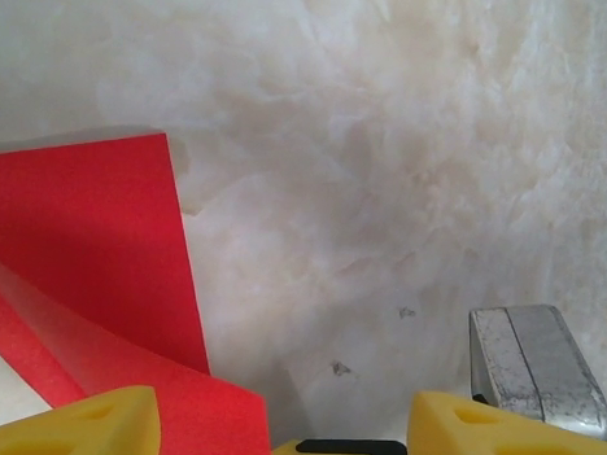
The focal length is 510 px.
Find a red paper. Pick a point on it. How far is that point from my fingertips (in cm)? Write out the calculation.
Where the fingertips would meet: pixel (285, 413), depth ≈ 9.4 cm
Red paper: pixel (53, 248), depth ≈ 14.0 cm
Forward = object depth - fingertip depth = 14.0 - 9.4 = 4.6 cm
Right of the fingertips ≈ -6.3 cm
Down from the fingertips ≈ -2.8 cm
Straight-line distance = √(forward² + right² + down²) = √(4.6² + (-6.3)² + (-2.8)²) = 8.3 cm
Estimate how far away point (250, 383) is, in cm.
19.6
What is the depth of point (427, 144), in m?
0.265
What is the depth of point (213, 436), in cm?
15.3
